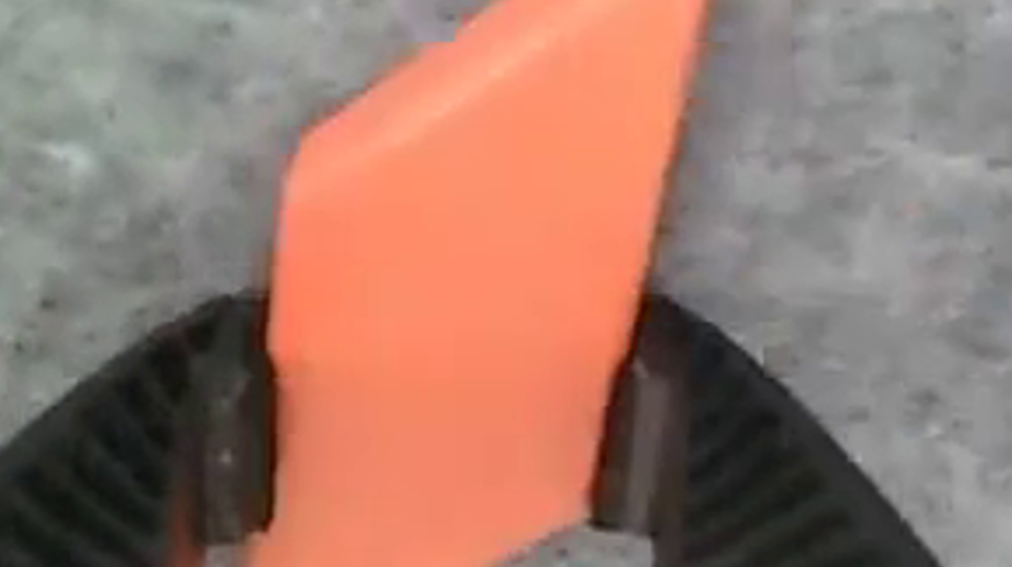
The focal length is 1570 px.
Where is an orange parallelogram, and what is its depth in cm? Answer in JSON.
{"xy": [474, 257], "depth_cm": 10.8}
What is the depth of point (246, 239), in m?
0.12
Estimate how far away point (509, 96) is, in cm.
10.2
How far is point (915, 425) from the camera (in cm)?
12.2
